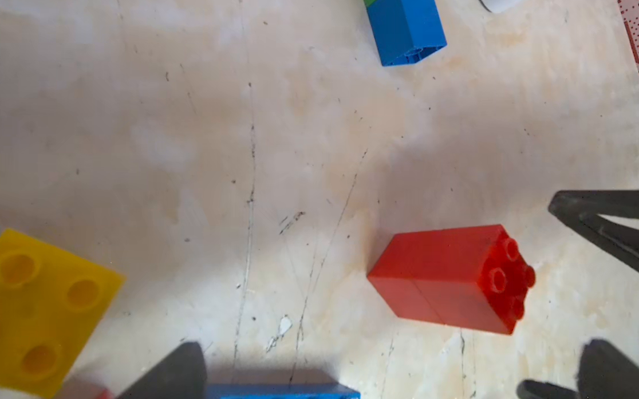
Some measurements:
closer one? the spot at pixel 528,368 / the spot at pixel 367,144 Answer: The nearer one is the spot at pixel 367,144.
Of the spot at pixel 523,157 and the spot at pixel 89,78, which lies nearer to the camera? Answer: The nearer one is the spot at pixel 89,78.
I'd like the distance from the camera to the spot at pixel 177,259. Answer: Around 176mm.
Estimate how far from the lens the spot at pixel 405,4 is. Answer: It's 214mm away.
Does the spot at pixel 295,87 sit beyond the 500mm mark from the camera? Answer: No.
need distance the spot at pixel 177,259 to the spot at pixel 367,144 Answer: roughly 113mm
